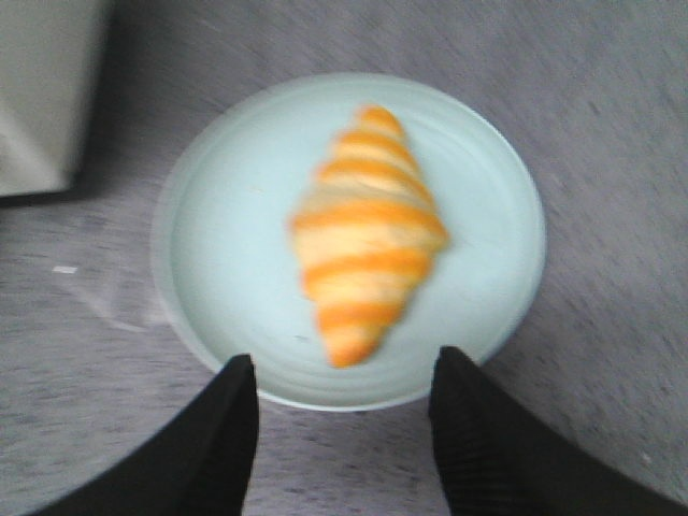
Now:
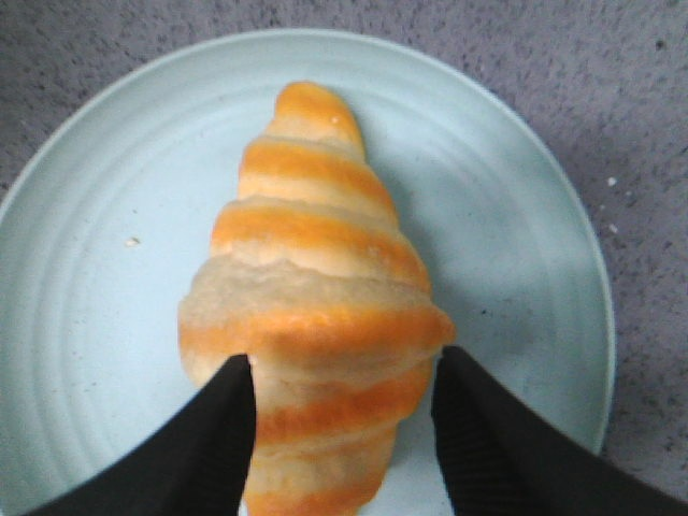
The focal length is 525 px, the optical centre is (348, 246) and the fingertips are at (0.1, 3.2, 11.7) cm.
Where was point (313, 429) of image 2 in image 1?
[366, 267]
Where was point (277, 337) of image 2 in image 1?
[354, 215]
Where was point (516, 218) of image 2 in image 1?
[493, 191]
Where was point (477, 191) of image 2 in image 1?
[471, 177]
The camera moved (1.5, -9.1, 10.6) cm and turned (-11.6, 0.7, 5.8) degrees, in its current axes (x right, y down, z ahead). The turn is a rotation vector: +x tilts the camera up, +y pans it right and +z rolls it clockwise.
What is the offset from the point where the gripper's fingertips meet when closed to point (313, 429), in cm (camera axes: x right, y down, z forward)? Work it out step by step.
Same point in image 1: (366, 267)
Lens distortion: small
With the camera's turn undone = (366, 267) rotated by (11.6, -0.7, -5.8) degrees = (356, 158)
Parallax in y = 158 - 429 = -271 px
Pixels from centre = 158 - 246 = -88 px
Depth = (focal length * move down - pixels from centre * move ahead) / parallax = (525 * (-9.1) - (-88) * 10.6) / (-271) = (-4777.5 - (-932.8)) / (-271) = -3844.7 / (-271) = 14.2 cm
Right of the camera = (x - centre x) * depth / focal length = (313 - 348) * 14.2 / 525 = -0.9 cm
Down from the camera = (y - centre y) * depth / focal length = (429 - 246) * 14.2 / 525 = 4.9 cm
Offset = (right, down, depth) - fingertips = (-0.9, 4.9, 14.2) - (0.1, 3.2, 11.7) = (-1.0, 1.7, 2.5) cm
Would closing now pinch that exact spot? no
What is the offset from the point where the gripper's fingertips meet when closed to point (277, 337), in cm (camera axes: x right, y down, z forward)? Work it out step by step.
Same point in image 1: (354, 215)
Lens distortion: small
With the camera's turn undone = (354, 215) rotated by (11.6, -0.7, -5.8) degrees = (339, 106)
Parallax in y = 106 - 337 = -231 px
Pixels from centre = 106 - 246 = -140 px
Depth = (focal length * move down - pixels from centre * move ahead) / parallax = (525 * (-9.1) - (-140) * 10.6) / (-231) = (-4777.5 - (-1484)) / (-231) = -3293.5 / (-231) = 14.3 cm
Right of the camera = (x - centre x) * depth / focal length = (277 - 348) * 14.3 / 525 = -1.9 cm
Down from the camera = (y - centre y) * depth / focal length = (337 - 246) * 14.3 / 525 = 2.5 cm
Offset = (right, down, depth) - fingertips = (-1.9, 2.5, 14.3) - (0.1, 3.2, 11.7) = (-2.0, -0.7, 2.6) cm
Would closing now pinch that exact spot? no
